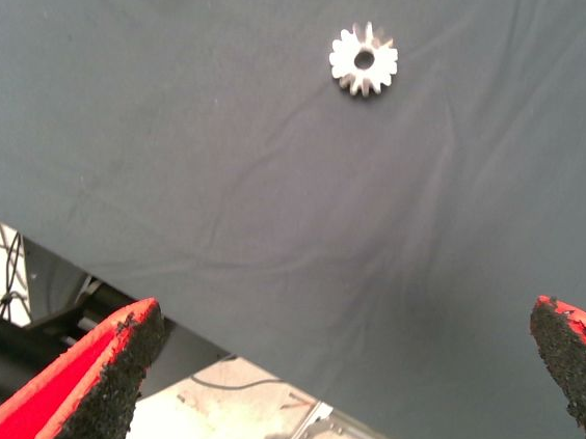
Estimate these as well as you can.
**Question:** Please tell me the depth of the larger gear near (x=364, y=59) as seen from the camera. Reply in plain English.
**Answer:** It's about 307 millimetres away.

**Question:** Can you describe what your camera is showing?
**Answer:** A toothed metal part lies on a dark cloth-covered surface, with red and black gripper fingers at the lower edges and a pale floor with cables below.

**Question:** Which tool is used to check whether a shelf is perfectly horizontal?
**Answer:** A spirit level

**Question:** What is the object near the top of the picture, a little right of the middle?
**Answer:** A small metal gear

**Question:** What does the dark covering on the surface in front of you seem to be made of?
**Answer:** It seems to be made of fabric.

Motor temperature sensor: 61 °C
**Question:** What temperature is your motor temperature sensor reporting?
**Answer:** It is reporting 61 °C.

